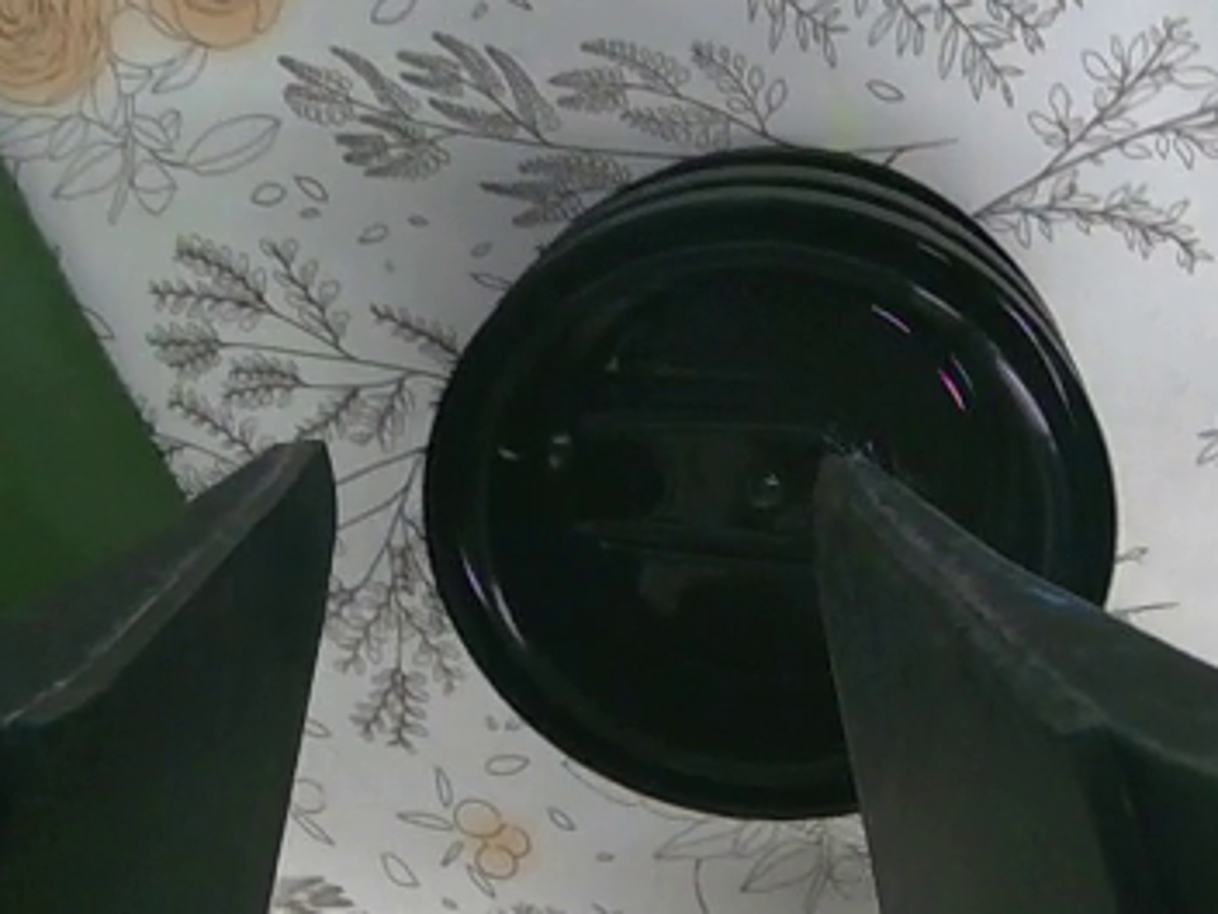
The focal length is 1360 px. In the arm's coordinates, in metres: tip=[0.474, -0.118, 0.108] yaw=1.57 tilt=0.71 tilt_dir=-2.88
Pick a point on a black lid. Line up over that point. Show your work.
Black lid: pixel (766, 313)
Spot straight below the gripper: (634, 398)
Offset right in the image ≈ 0.018 m
Offset up in the image ≈ 0.013 m
Image right, in the arm's axes = (cos(yaw), sin(yaw)) = (cos(1.57), sin(1.57)) = (0.001, 1.000)
Image up, in the arm's axes = (-sin(yaw), cos(yaw)) = (-1.000, 0.001)
Move = offset right * image right + offset up * image up = 0.018 * (0.001, 1.000) + 0.013 * (-1.000, 0.001) = (-0.013, 0.018) m
Goal = tip + move = (0.474, -0.118) + (-0.013, 0.018) = (0.461, -0.100) m
Length of the move = sqrt((-0.013)^2 + 0.018^2) = 0.022 m
Lined up before moving (within 0.02 m)? 0.022 >= 0.02, so no
